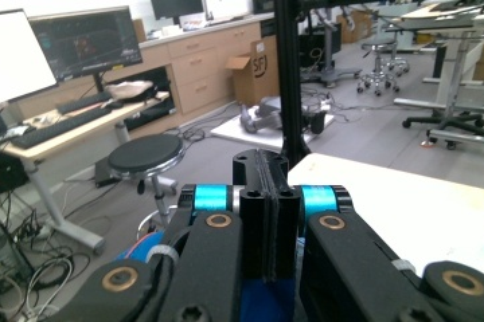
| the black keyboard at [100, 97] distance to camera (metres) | 1.667 |
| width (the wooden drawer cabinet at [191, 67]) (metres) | 0.244 |
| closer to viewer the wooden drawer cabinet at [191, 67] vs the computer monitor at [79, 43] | computer monitor |
